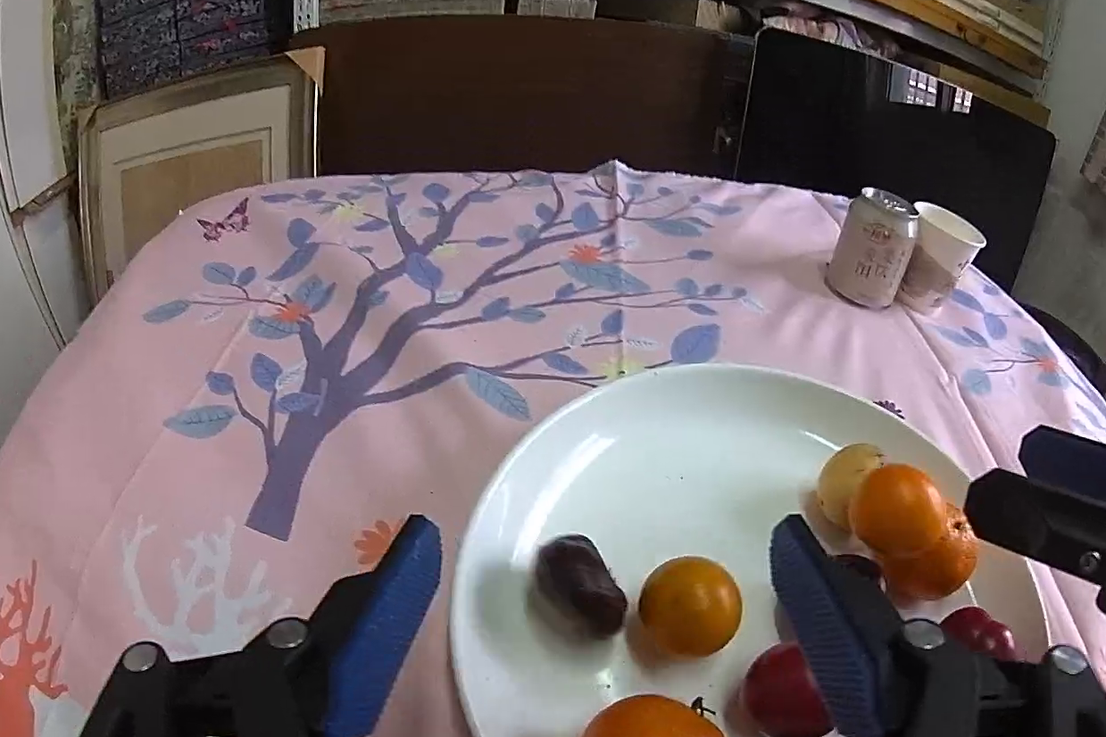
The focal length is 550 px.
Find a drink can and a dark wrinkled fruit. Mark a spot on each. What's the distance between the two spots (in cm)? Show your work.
Drink can: at (877, 234), depth: about 38.7 cm
Dark wrinkled fruit: at (569, 568), depth: about 18.7 cm
Gap in the image plane: about 29.5 cm
Depth gap = 38.7 - 18.7 = 20.0 cm
Total distance = sqrt(gap in the image plane^2 + depth gap^2) = sqrt(29.5^2 + 20.0^2) = 35.6 cm
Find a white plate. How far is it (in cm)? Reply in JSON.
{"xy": [694, 459], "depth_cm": 26.0}
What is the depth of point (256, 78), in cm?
79.9
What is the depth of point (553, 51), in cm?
93.3
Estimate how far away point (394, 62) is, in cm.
88.5
